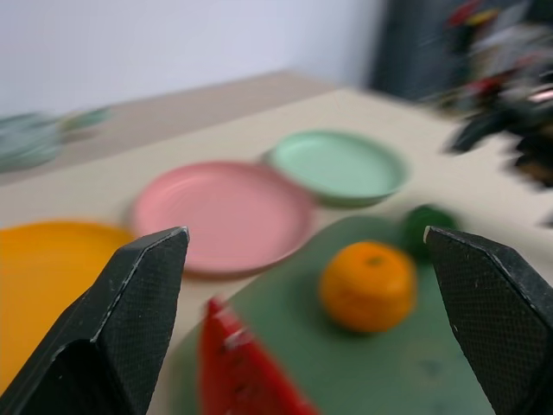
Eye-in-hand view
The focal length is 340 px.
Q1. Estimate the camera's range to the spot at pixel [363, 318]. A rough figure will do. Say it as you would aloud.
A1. twenty-six centimetres

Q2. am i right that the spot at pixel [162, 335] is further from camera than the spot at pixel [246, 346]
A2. no

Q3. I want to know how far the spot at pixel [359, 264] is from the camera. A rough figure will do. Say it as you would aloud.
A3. twenty-six centimetres

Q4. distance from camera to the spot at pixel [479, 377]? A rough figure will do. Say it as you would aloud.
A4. eight centimetres

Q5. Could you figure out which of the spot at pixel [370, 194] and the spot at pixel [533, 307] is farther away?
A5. the spot at pixel [370, 194]

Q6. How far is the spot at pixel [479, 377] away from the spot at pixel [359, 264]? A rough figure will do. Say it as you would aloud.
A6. nineteen centimetres

